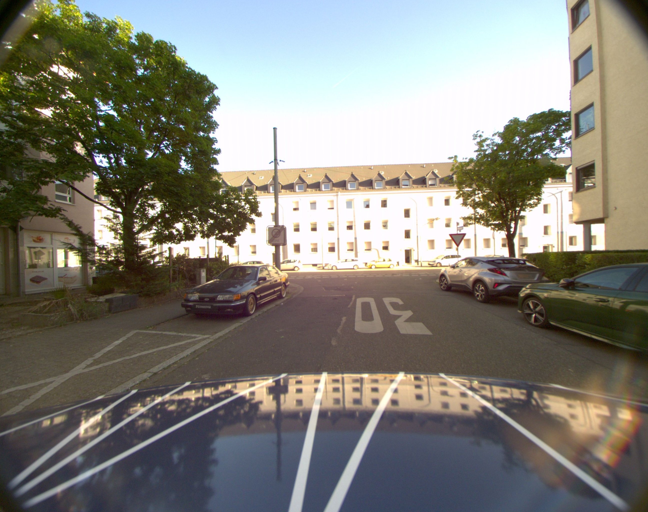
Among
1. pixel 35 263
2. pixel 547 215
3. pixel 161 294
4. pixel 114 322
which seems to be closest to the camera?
pixel 114 322

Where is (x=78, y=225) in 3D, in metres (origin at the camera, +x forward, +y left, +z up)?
(12.85, 13.92, 1.84)

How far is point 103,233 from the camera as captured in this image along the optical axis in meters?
7.29

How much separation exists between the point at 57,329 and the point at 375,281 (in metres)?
13.1

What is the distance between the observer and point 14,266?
33.7 feet

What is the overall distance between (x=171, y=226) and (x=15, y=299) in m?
6.95

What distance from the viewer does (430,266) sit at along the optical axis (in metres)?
30.0

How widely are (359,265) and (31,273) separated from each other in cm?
2604

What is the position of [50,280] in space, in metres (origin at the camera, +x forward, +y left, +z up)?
(11.78, 14.22, -1.15)

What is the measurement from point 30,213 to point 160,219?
18.1 ft

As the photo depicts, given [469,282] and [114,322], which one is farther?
[469,282]

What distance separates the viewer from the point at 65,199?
12.4m

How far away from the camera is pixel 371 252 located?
3267 centimetres

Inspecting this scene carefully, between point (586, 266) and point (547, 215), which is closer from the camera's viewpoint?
point (586, 266)

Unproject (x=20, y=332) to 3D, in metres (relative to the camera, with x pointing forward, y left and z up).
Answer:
(5.14, 6.88, -1.67)

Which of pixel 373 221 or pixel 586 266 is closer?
pixel 586 266

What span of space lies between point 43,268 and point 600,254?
2723cm

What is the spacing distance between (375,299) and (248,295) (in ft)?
15.9

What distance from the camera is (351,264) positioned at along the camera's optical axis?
29142mm

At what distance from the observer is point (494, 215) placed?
15366 mm

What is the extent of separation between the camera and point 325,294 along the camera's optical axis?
1034cm

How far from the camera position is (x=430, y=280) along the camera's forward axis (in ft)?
49.2

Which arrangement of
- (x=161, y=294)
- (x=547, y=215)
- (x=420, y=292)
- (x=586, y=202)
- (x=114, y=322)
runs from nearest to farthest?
(x=114, y=322) → (x=161, y=294) → (x=420, y=292) → (x=586, y=202) → (x=547, y=215)
